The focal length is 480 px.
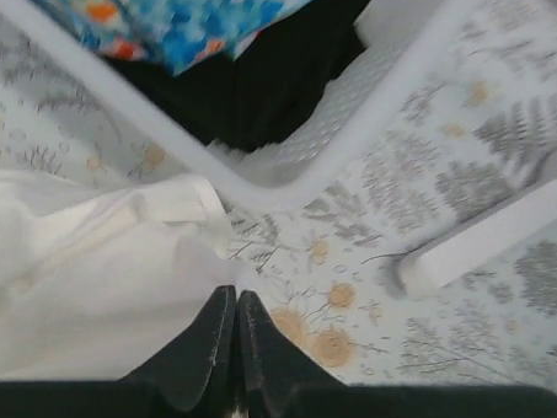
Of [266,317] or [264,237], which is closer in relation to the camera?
[266,317]

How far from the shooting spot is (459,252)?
0.366 metres

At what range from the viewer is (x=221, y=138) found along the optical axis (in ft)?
1.097

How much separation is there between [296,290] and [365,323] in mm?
58

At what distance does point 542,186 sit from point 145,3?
32.3cm

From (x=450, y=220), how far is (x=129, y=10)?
0.918 feet

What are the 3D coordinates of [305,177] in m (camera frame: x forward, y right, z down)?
(0.256, 0.014, -0.016)

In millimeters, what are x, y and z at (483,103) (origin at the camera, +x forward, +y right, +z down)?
(418, 169, -86)

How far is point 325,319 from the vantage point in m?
0.354

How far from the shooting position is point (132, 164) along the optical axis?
33.8 cm

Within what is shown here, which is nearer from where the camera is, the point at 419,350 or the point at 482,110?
the point at 419,350

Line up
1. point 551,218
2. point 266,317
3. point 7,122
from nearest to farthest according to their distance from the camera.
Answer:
point 266,317
point 7,122
point 551,218

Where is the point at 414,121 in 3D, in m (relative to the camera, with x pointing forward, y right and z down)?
(0.399, 0.108, -0.070)

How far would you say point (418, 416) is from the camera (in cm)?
3.2

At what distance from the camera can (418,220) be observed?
386 mm

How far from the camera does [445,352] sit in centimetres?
37.3

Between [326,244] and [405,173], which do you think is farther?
[405,173]

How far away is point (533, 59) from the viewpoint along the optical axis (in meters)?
0.438

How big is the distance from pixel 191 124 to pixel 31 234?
14.4cm

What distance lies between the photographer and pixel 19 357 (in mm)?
240

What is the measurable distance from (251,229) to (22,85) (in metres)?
0.190

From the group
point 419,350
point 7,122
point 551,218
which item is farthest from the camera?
point 551,218

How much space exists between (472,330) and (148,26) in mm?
322
